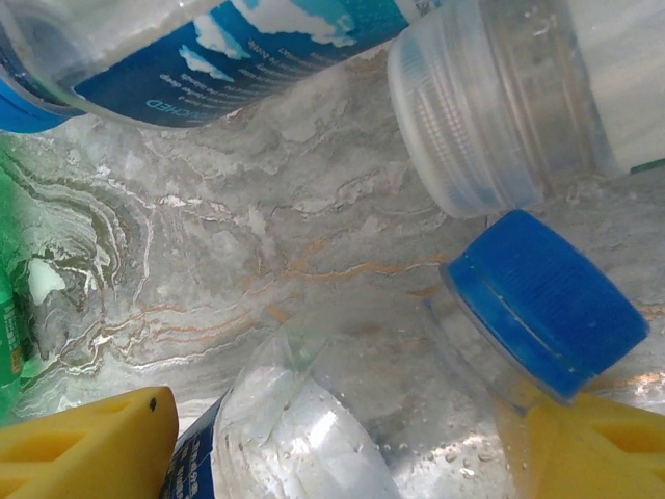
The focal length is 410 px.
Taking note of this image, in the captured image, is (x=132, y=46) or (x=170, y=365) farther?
(x=170, y=365)

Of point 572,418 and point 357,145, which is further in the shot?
point 357,145

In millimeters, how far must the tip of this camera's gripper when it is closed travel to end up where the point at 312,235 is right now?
47

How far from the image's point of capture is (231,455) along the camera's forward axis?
0.081 metres

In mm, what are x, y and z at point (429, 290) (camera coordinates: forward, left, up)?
(107, -25, -11)

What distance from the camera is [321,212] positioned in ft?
0.378

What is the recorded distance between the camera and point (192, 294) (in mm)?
136

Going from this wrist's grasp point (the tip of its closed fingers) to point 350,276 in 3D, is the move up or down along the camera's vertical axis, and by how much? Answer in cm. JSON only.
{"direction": "up", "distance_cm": 2.8}

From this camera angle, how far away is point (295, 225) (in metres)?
0.119

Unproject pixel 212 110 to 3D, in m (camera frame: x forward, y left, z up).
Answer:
(0.099, 0.030, 0.034)

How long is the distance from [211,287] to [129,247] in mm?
37

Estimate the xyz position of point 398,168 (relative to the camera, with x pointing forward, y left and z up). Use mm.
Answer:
(106, -17, 21)

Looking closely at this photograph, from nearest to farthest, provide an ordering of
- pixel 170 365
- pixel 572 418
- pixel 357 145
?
pixel 572 418 → pixel 357 145 → pixel 170 365

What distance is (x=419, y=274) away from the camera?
0.107m

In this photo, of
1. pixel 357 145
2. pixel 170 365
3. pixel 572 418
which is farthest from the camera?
pixel 170 365

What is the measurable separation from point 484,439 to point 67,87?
0.349 feet

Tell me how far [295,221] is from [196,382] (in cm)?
6.8

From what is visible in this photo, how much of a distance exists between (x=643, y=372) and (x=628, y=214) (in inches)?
1.42

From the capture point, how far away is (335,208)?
11.4 centimetres

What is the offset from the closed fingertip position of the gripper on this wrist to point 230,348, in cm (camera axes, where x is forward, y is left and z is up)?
(3.9, 3.5, 0.3)

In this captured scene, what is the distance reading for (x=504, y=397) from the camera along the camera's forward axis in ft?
0.260

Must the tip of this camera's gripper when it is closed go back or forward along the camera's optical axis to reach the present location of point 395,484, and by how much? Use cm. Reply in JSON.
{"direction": "back", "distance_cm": 1.8}

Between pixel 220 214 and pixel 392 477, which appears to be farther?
pixel 220 214

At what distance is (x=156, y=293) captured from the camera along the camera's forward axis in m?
0.142

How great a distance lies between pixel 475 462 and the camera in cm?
7.7

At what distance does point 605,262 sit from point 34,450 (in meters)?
0.120
